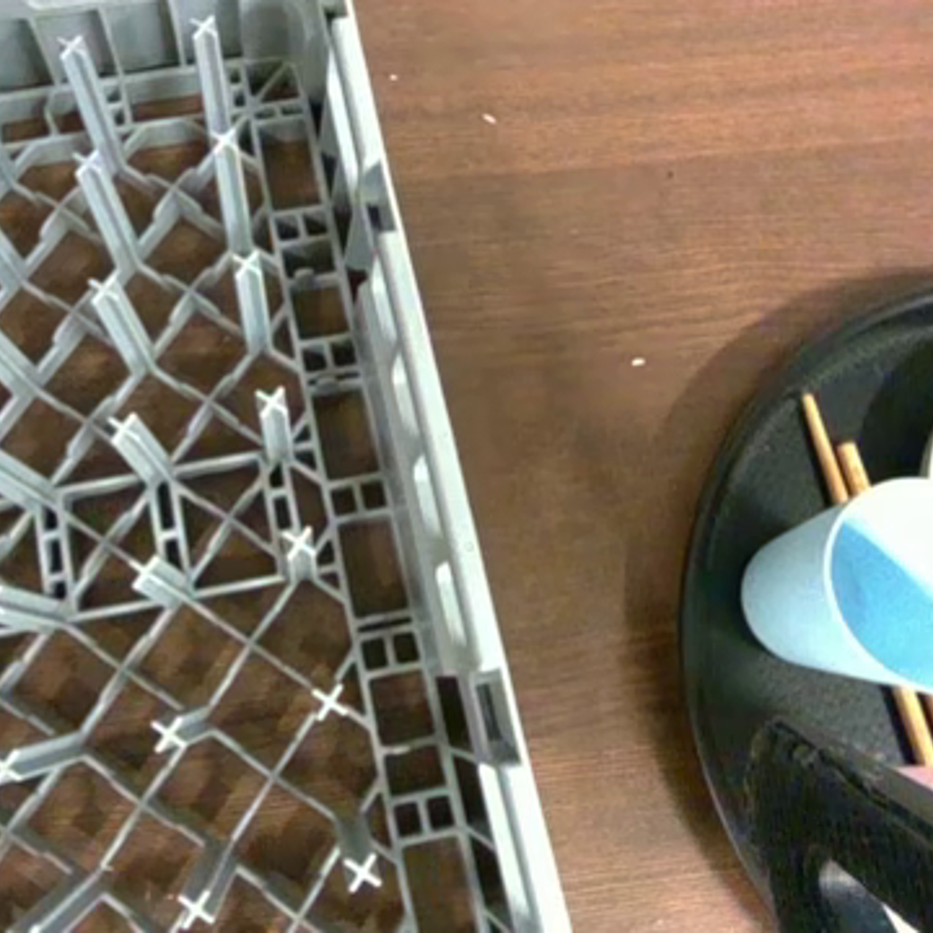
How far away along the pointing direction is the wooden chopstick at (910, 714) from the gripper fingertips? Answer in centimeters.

Approx. 21cm.

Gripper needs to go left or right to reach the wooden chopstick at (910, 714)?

Right.

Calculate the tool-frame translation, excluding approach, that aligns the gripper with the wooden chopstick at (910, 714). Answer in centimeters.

Right by 25cm, down by 19cm.

